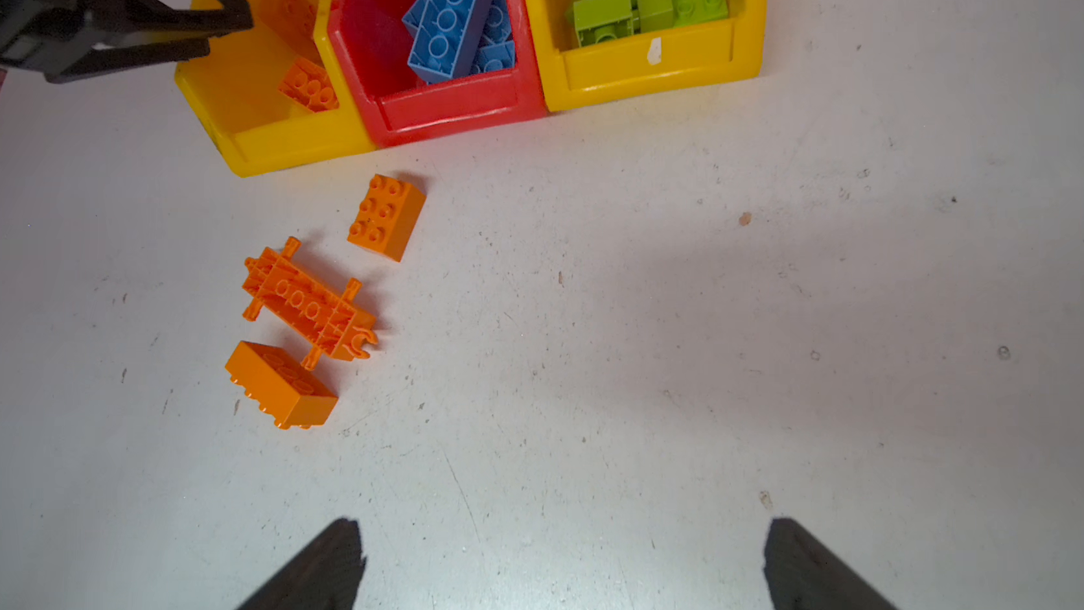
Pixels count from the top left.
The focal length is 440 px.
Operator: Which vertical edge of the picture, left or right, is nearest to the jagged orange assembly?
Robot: left
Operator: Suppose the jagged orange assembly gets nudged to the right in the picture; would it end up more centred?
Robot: yes
